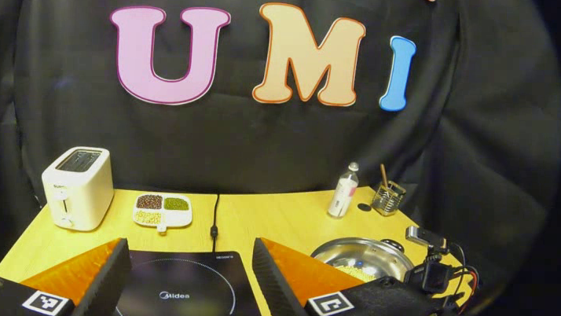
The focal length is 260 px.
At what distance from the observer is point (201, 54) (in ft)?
1.84

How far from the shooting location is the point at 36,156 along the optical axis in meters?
0.49

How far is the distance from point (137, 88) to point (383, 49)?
0.78 metres

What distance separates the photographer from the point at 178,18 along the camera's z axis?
1.646 feet

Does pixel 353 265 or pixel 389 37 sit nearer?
pixel 353 265

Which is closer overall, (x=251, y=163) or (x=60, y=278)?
(x=60, y=278)

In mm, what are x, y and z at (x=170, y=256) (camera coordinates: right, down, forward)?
(-192, 222, 416)

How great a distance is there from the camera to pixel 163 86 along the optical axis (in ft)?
1.87

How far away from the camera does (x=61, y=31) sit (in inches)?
15.82

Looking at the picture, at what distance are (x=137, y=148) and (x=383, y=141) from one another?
0.84 m

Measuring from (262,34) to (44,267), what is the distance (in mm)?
799

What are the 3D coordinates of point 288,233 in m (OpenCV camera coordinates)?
(0.034, 0.229, 0.656)

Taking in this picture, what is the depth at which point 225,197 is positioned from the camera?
30.04 inches

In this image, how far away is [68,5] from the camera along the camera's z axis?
0.38m

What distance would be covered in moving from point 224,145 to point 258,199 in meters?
0.23

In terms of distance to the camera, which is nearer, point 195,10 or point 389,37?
point 195,10

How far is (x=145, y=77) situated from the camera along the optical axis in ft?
1.79

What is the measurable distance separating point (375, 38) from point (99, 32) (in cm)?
82.7

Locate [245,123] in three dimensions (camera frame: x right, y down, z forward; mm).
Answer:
(-95, -109, 683)

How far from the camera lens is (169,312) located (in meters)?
0.30

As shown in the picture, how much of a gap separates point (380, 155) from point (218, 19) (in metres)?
0.77
